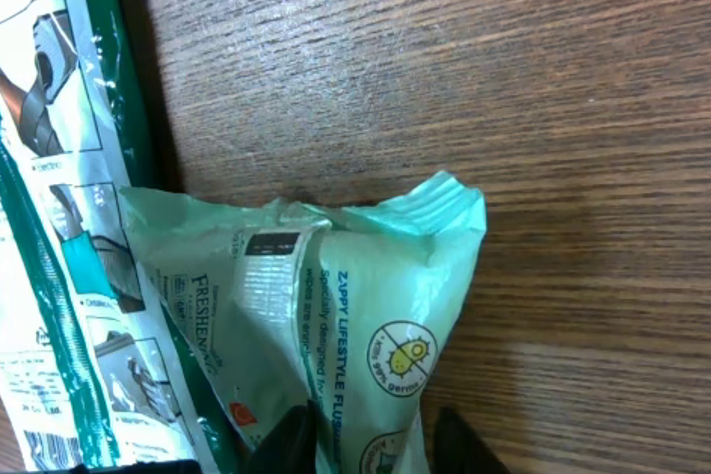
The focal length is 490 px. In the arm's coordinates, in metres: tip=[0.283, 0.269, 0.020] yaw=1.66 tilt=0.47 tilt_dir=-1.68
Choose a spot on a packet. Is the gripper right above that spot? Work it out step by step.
Packet: pixel (313, 293)
Going straight down, the gripper lands at: (373, 429)
Offset right in the image: about -0.008 m
Offset up in the image: about 0.029 m
Image right, in the arm's axes = (cos(yaw), sin(yaw)) = (cos(1.66), sin(1.66)) = (-0.089, 0.996)
Image up, in the arm's axes = (-sin(yaw), cos(yaw)) = (-0.996, -0.089)
Move = offset right * image right + offset up * image up = -0.008 * (-0.089, 0.996) + 0.029 * (-0.996, -0.089) = (-0.028, -0.011) m
Target = tip + move = (0.283, 0.269) + (-0.028, -0.011) = (0.255, 0.258) m
Distance to move = sqrt((-0.028)^2 + (-0.011)^2) = 0.030 m
Lined up (within 0.02 m)? 0.030 >= 0.02, so no
